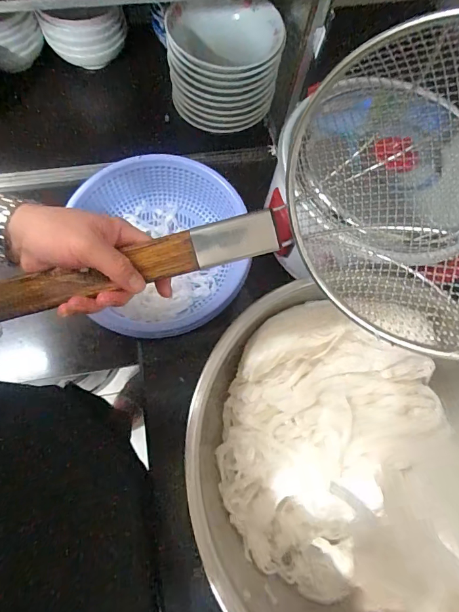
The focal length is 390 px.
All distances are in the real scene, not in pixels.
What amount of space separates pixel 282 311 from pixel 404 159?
0.832 ft

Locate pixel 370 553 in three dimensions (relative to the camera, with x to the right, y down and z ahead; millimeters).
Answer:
(107, 184, 332)

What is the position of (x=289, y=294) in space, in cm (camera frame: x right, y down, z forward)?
(7.4, -1.7, 48.6)

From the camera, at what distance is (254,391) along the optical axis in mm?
504

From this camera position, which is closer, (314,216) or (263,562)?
(314,216)

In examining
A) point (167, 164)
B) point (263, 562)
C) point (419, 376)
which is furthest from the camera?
point (167, 164)

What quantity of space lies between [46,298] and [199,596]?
50.6cm

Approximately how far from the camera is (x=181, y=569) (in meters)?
0.627

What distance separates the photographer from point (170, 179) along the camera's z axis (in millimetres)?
633

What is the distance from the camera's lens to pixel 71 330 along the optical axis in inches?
26.64

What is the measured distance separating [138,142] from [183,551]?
2.723 ft

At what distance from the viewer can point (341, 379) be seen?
20.68 inches

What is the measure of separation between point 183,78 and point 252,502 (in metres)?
0.630

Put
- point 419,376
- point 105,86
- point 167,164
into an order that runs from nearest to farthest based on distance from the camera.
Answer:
point 419,376 < point 167,164 < point 105,86

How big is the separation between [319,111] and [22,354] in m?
0.611

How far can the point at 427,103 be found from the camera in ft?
0.852

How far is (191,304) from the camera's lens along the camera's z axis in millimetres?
637

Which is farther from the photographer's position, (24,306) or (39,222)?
(24,306)

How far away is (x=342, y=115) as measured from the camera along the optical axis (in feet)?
0.917

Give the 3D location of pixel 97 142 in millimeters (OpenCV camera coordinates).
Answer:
(-328, -408, 895)

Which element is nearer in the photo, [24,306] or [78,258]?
[78,258]

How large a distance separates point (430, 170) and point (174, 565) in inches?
24.82

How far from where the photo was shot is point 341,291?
325 mm
